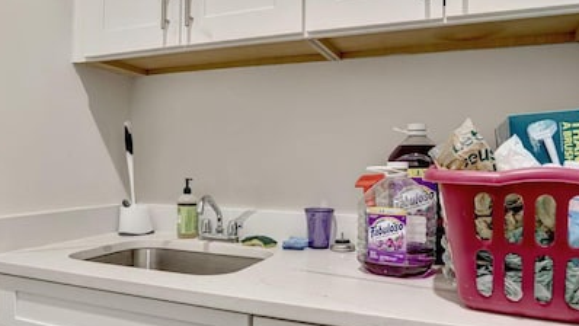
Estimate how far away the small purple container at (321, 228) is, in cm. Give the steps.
Opposite edges: (319, 207), (319, 249)
True size ~ 13.0 cm
Apparent size = 249 - 207 = 42 px
Focal length ~ 440 px
Distance = focal length * true size / apparent size = 440 * 13.0 / 42 = 136.2 cm
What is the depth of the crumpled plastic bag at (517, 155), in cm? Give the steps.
Opposite edges: (494, 162), (540, 163)
True size ~ 8.6 cm
Apparent size = sqrt((540 - 494)**2 + (163 - 162)**2) = 46 px
Distance = focal length * true size / apparent size = 440 * 8.6 / 46 = 82.3 cm
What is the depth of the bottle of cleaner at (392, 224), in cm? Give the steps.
Opposite edges: (402, 171), (402, 277)
True size ~ 24.1 cm
Apparent size = 277 - 171 = 106 px
Distance = focal length * true size / apparent size = 440 * 24.1 / 106 = 100.0 cm
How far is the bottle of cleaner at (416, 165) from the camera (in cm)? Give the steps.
Opposite edges: (422, 123), (435, 264)
True size ~ 38.6 cm
Apparent size = sqrt((435 - 422)**2 + (264 - 123)**2) = 142 px
Distance = focal length * true size / apparent size = 440 * 38.6 / 142 = 119.6 cm
